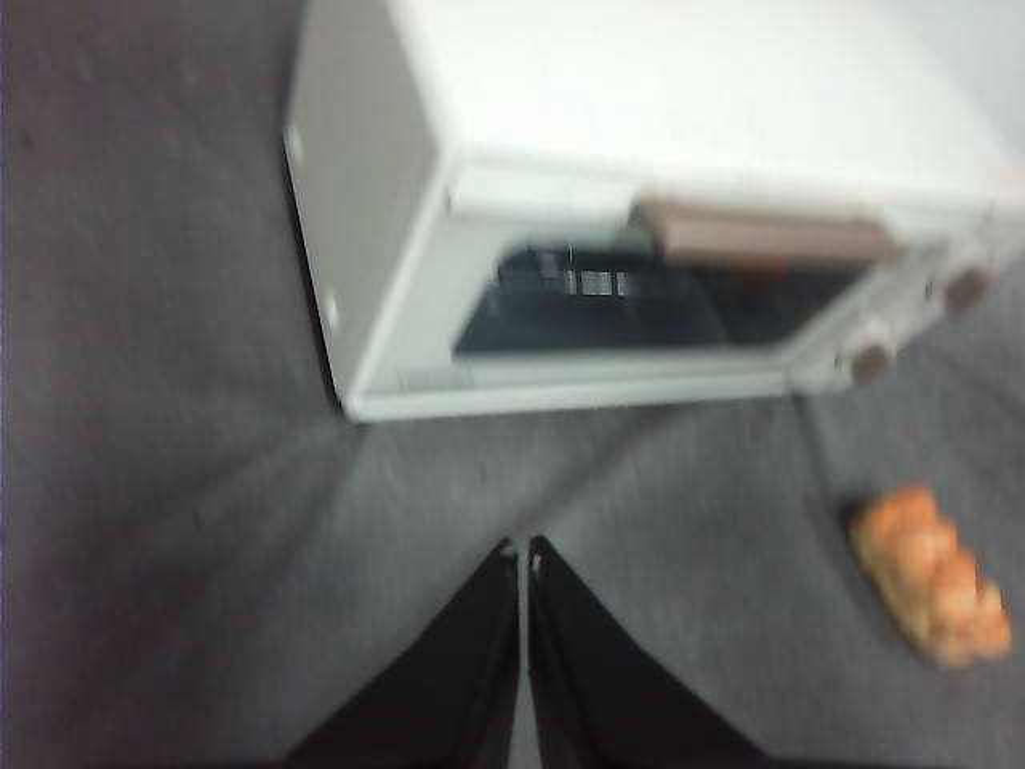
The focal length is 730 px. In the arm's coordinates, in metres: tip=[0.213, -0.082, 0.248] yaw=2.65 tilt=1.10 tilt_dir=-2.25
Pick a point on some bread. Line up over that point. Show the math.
Bread: pixel (932, 579)
Going straight down, the gripper lands: below the image
Gap right in the image ~ 0.324 m
Gap up in the image ~ 0.136 m
Image right, in the arm's axes = (cos(yaw), sin(yaw)) = (cos(2.65), sin(2.65)) = (-0.882, 0.472)
Image up, in the arm's axes = (-sin(yaw), cos(yaw)) = (-0.472, -0.882)
Move = gap right * image right + gap up * image up = 0.324 * (-0.882, 0.472) + 0.136 * (-0.472, -0.882) = (-0.350, 0.033) m
Target = tip + move = (0.213, -0.082) + (-0.350, 0.033) = (-0.137, -0.049) m
Distance to move = sqrt((-0.350)**2 + 0.033**2) = 0.352 m
Already lined up (within 0.02 m)? 0.352 >= 0.02, so no
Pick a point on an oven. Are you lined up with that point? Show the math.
Oven: pixel (641, 210)
Going straight down, the gripper lands: below the image
Gap right in the image ~ 0.060 m
Gap up in the image ~ 0.172 m
Image right, in the arm's axes = (cos(yaw), sin(yaw)) = (cos(2.65), sin(2.65)) = (-0.882, 0.472)
Image up, in the arm's axes = (-sin(yaw), cos(yaw)) = (-0.472, -0.882)
Move = gap right * image right + gap up * image up = 0.060 * (-0.882, 0.472) + 0.172 * (-0.472, -0.882) = (-0.134, -0.123) m
Target = tip + move = (0.213, -0.082) + (-0.134, -0.123) = (0.079, -0.205) m
Distance to move = sqrt((-0.134)**2 + (-0.123)**2) = 0.182 m
Lined up (within 0.02 m)? 0.182 >= 0.02, so no
